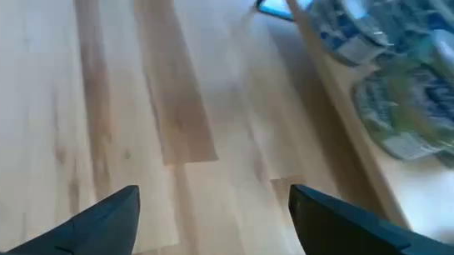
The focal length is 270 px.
What is the remaining forward travel for the fingers to reach the silver-lidded tin seen at x=355, y=39? Roughly is fine. Reply in plain English. 156 millimetres or so.
the move, not forward, that aims the claw at the silver-lidded tin seen at x=355, y=39? Roughly is fine. Reply in plain English. Adjust 130 millimetres to the right and 64 millimetres up.
